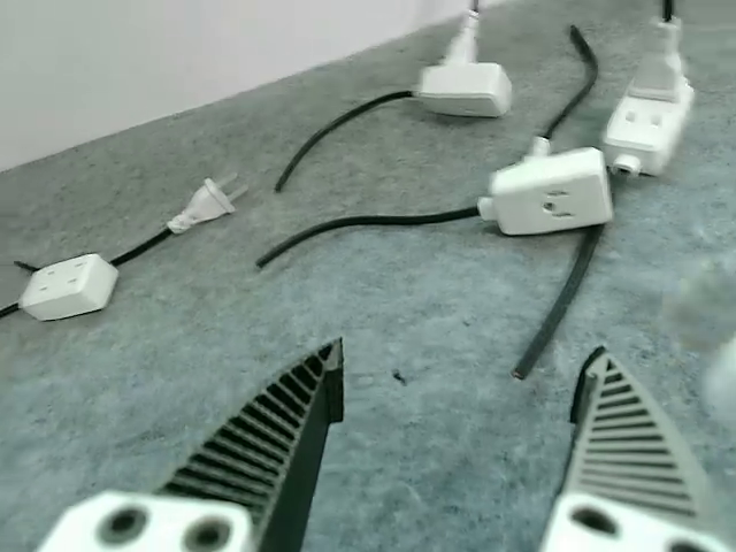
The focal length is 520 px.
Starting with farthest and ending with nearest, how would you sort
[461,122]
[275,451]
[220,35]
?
1. [220,35]
2. [461,122]
3. [275,451]

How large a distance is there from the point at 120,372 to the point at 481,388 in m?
0.169

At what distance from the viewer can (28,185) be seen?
0.391m

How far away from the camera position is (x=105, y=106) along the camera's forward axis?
43.1 cm

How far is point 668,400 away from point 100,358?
0.249 meters

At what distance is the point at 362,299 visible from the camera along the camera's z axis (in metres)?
0.243

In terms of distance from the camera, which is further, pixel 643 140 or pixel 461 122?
pixel 461 122

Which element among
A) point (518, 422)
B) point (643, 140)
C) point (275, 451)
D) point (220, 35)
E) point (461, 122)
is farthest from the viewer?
point (220, 35)

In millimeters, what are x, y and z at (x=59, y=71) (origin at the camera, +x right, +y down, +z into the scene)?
(-233, -154, 408)

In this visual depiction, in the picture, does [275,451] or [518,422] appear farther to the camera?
[518,422]

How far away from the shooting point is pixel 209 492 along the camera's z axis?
0.086 metres

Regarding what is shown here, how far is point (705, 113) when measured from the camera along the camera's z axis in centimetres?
26.0

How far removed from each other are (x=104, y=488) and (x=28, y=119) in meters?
0.345

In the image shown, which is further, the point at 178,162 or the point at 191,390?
the point at 178,162

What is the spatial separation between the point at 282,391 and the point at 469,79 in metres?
0.239

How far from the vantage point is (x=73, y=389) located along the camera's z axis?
9.92 inches

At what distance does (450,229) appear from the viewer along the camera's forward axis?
0.842 ft

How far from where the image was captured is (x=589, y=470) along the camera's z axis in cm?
8.4

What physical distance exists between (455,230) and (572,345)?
7.9 centimetres

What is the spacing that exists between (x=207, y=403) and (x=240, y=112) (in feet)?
0.750

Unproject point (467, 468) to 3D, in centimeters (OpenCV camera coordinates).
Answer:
(3.9, 7.1, 18.7)

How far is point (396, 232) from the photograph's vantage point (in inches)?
10.41

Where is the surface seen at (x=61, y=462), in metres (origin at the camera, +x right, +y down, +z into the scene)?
(-0.129, 0.084, 0.228)
